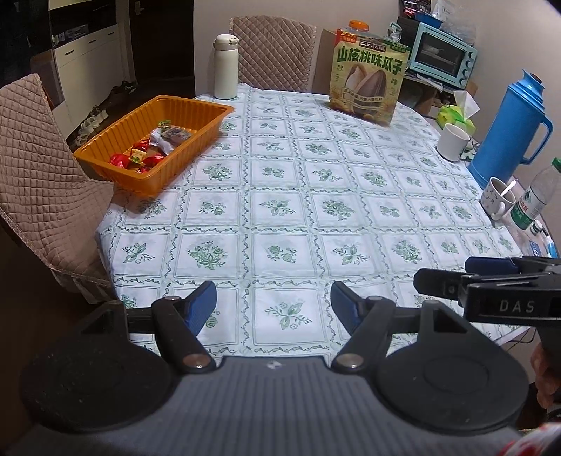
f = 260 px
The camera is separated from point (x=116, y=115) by 2.073 m.
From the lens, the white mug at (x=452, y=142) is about 0.552 m away.
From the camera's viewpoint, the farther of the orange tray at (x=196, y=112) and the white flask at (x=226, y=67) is the white flask.
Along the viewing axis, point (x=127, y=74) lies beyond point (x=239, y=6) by 1.341 m.
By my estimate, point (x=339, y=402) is 0.045 m from the camera.
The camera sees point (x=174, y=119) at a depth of 0.544 m.
